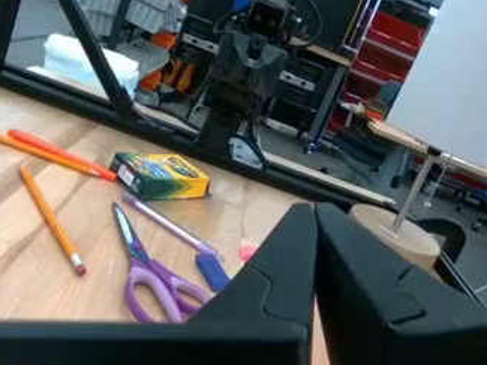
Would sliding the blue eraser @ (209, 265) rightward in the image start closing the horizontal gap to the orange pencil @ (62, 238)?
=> No
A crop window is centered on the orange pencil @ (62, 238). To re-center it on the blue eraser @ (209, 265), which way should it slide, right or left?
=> Right
